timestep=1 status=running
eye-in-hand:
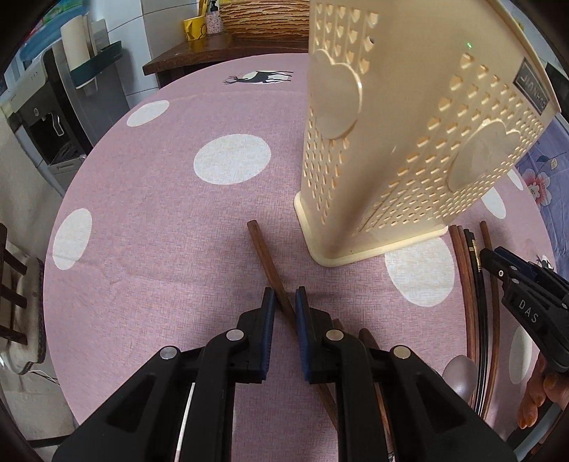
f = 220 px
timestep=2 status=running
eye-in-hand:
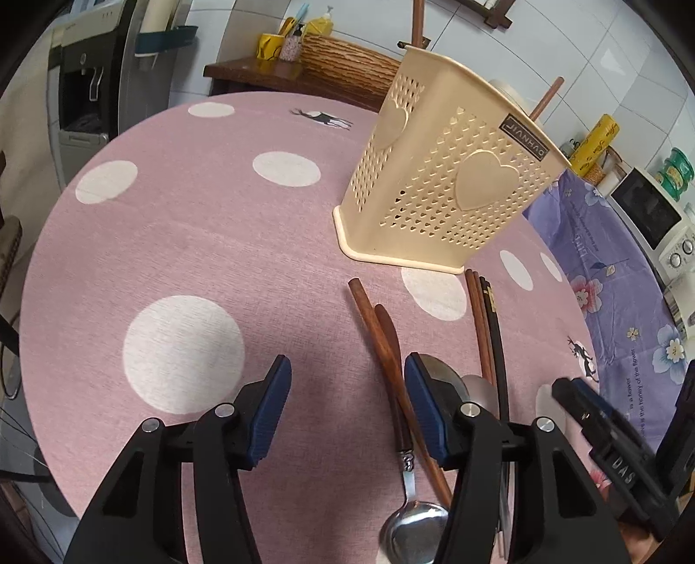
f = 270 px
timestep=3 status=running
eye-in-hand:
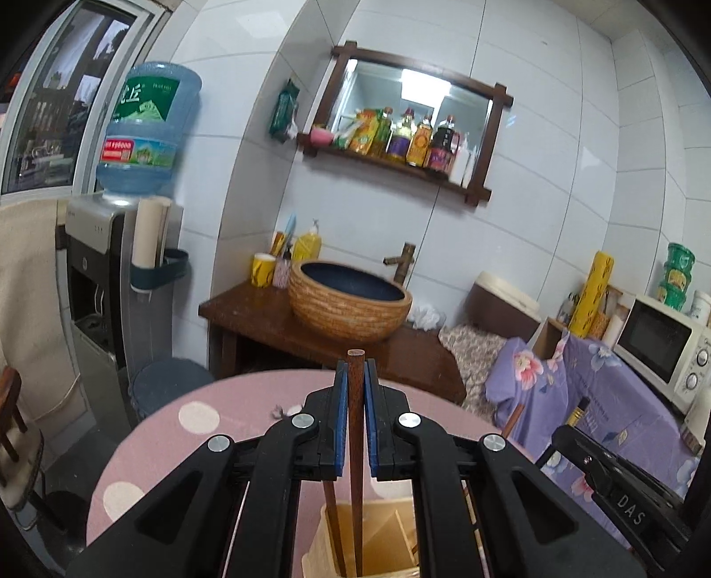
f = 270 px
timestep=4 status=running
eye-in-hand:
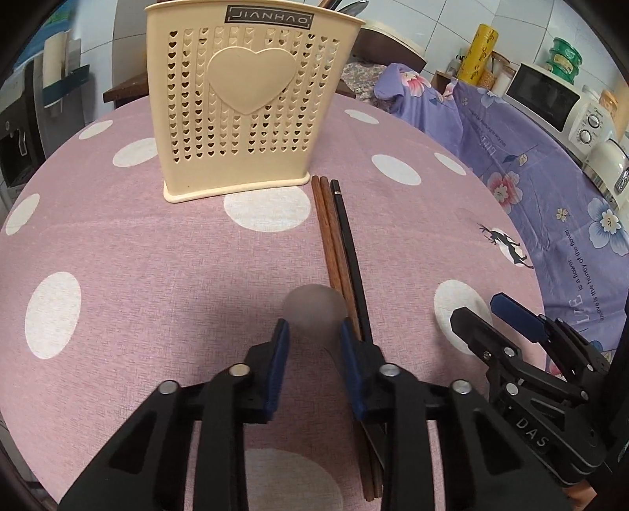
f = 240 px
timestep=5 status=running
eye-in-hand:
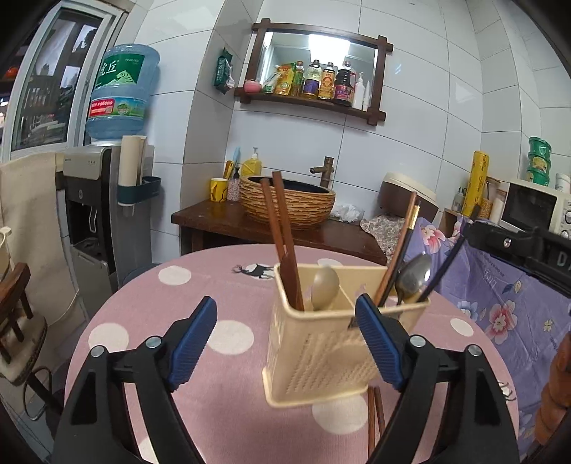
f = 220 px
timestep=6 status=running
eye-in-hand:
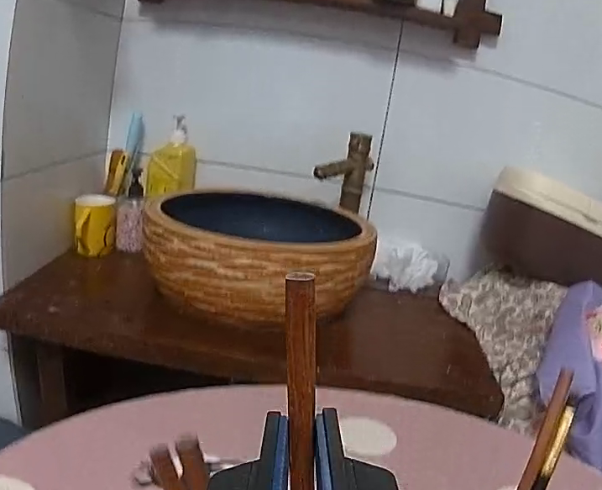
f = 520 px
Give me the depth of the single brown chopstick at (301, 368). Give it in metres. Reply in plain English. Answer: The camera is separated from the single brown chopstick at (301, 368) by 0.108 m.
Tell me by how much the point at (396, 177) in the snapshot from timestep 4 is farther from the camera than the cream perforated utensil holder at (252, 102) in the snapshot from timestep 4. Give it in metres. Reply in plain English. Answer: Taking the cream perforated utensil holder at (252, 102) in the snapshot from timestep 4 as the reference, the point at (396, 177) in the snapshot from timestep 4 is farther away by 0.139 m.
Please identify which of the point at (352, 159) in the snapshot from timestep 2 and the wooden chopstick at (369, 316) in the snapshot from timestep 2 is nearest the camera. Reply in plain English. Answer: Between the point at (352, 159) in the snapshot from timestep 2 and the wooden chopstick at (369, 316) in the snapshot from timestep 2, the lens is nearest to the wooden chopstick at (369, 316) in the snapshot from timestep 2.
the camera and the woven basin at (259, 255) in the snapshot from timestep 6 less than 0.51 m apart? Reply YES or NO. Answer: NO.
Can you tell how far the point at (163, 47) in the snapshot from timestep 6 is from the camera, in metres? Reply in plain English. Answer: The range from the camera to the point at (163, 47) in the snapshot from timestep 6 is 1.022 m.
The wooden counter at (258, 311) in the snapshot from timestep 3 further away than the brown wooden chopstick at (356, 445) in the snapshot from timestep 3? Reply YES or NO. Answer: YES.
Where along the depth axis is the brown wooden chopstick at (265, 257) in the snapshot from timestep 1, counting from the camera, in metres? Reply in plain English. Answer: From the lens, the brown wooden chopstick at (265, 257) in the snapshot from timestep 1 is about 0.139 m away.
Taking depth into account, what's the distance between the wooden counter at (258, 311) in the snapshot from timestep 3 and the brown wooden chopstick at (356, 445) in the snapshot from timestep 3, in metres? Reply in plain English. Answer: The Euclidean distance from the wooden counter at (258, 311) in the snapshot from timestep 3 to the brown wooden chopstick at (356, 445) in the snapshot from timestep 3 measures 0.721 m.
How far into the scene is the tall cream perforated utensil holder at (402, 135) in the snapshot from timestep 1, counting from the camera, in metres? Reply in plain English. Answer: Relative to the camera, the tall cream perforated utensil holder at (402, 135) in the snapshot from timestep 1 sits at a depth of 0.049 m.
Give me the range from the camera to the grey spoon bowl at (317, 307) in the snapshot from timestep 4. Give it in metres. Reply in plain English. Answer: The distance from the camera to the grey spoon bowl at (317, 307) in the snapshot from timestep 4 is 0.140 m.
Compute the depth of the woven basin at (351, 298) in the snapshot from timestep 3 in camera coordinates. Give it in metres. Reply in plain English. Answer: The depth of the woven basin at (351, 298) in the snapshot from timestep 3 is 0.673 m.
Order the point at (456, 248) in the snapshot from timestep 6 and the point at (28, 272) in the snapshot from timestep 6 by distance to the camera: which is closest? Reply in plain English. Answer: Between the point at (456, 248) in the snapshot from timestep 6 and the point at (28, 272) in the snapshot from timestep 6, the lens is nearest to the point at (28, 272) in the snapshot from timestep 6.
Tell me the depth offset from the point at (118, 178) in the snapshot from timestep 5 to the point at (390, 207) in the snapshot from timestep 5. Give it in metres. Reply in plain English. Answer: How much farther the point at (390, 207) in the snapshot from timestep 5 is than the point at (118, 178) in the snapshot from timestep 5 from the camera: 0.342 m.
